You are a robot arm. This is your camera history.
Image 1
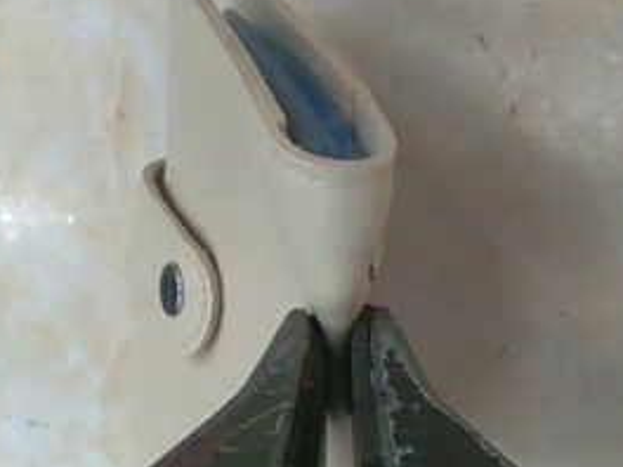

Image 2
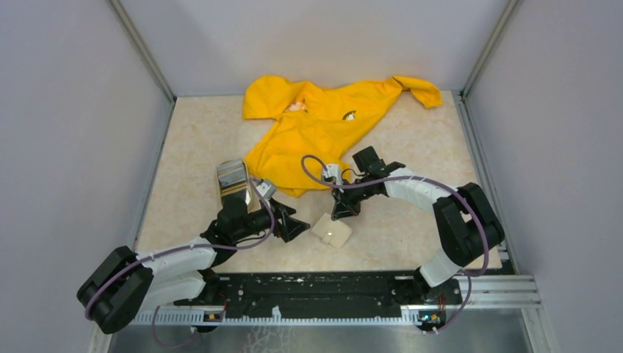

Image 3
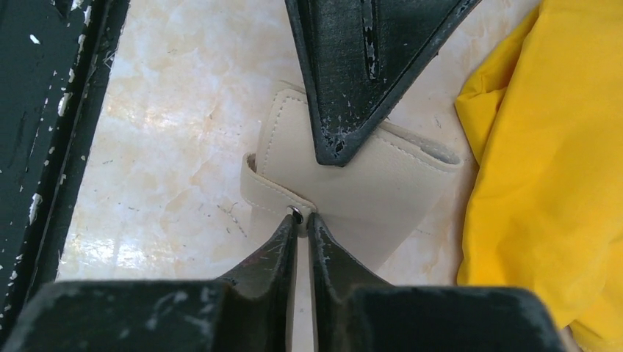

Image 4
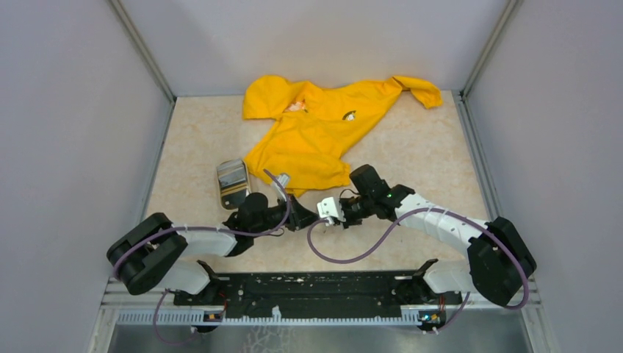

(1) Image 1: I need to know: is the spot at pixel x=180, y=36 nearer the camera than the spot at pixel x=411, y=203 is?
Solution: Yep
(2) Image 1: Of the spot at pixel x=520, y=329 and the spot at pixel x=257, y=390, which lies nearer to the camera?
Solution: The spot at pixel x=257, y=390 is closer.
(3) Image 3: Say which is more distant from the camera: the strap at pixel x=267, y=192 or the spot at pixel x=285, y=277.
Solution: It would be the strap at pixel x=267, y=192.
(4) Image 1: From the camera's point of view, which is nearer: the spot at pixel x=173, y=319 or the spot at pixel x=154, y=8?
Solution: The spot at pixel x=173, y=319 is closer.
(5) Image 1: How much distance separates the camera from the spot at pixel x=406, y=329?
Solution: Depth: 207 mm.
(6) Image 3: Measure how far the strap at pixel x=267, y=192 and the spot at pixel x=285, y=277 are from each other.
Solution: The distance is about 64 mm.
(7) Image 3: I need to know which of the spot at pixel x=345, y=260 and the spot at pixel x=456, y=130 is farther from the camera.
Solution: The farther one is the spot at pixel x=456, y=130.
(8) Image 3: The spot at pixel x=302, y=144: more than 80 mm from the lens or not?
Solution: Yep
